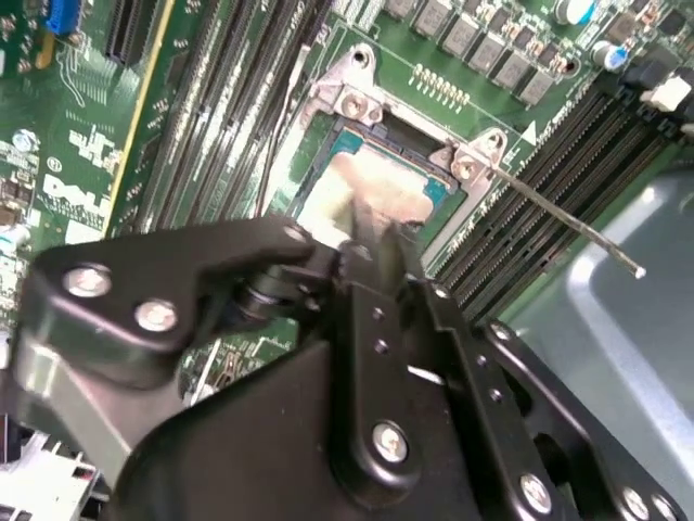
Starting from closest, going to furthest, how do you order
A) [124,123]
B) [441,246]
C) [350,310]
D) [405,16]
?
1. [350,310]
2. [405,16]
3. [124,123]
4. [441,246]

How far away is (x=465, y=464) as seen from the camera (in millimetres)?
75

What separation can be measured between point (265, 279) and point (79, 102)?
0.10 meters

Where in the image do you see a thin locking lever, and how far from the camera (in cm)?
(554,210), 12.1 cm

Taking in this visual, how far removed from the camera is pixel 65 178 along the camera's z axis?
0.16m

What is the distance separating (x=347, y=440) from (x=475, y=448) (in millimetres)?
27

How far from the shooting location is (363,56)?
139 mm

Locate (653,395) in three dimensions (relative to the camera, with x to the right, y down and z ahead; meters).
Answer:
(0.097, 0.043, 0.134)

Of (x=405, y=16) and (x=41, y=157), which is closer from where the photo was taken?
(x=405, y=16)

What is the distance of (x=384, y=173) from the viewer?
0.502 feet

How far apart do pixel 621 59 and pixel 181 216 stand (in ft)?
0.53

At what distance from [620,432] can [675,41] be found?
12.6cm

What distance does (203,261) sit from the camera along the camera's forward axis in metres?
0.08

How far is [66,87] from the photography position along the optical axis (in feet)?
0.47

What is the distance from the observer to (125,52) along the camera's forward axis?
129 millimetres

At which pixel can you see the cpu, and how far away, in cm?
(381, 180), 15.4 cm

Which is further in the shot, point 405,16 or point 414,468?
point 405,16

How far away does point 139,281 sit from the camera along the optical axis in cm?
7.0

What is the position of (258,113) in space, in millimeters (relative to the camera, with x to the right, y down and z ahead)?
(-30, -50, 148)
